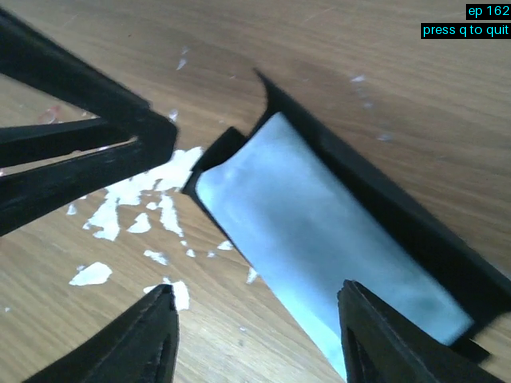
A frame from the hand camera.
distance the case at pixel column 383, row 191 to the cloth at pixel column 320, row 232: 40 mm.
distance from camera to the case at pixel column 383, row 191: 164 mm.
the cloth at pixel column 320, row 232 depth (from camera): 163 mm.
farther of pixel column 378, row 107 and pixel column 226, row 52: Pixel column 226, row 52.
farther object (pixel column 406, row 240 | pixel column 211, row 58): Pixel column 211, row 58.
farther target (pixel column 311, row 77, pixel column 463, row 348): Pixel column 311, row 77.
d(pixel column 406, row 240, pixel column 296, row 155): 73 mm.
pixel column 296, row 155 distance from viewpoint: 169 mm.
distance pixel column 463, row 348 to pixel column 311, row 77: 170 mm.
